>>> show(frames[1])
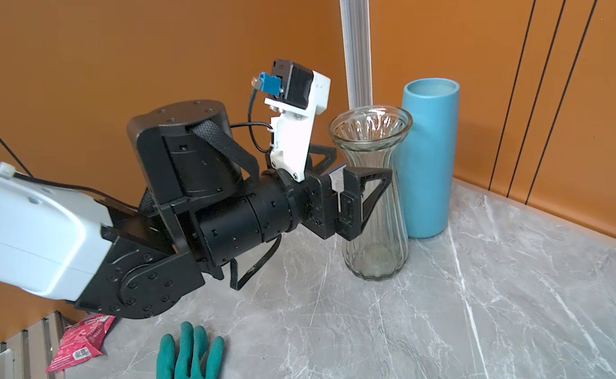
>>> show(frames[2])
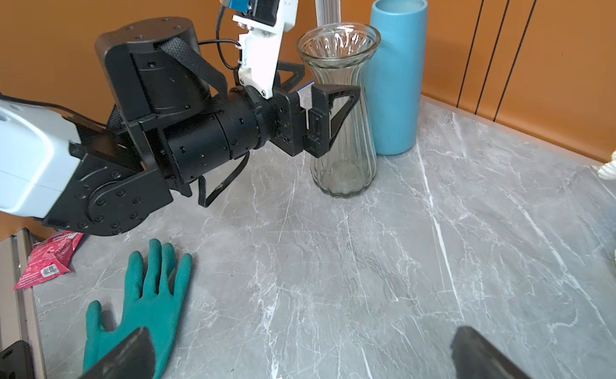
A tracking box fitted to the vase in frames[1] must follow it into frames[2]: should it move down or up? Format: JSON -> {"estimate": "up"}
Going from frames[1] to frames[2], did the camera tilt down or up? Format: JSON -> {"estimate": "down"}
